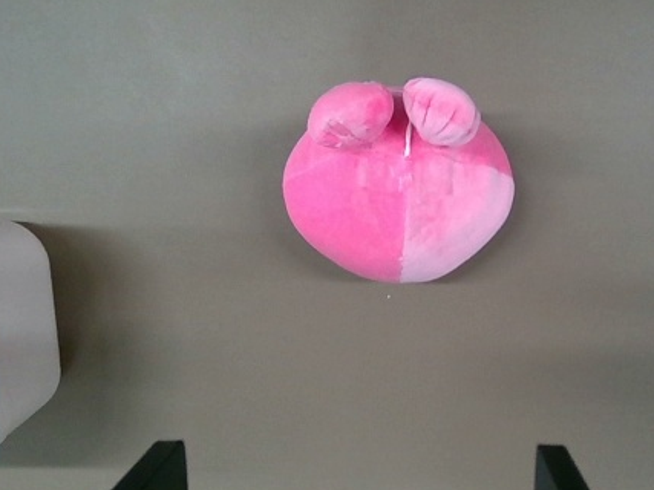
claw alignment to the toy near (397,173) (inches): right: 0; up: 3
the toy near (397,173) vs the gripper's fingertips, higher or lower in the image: higher
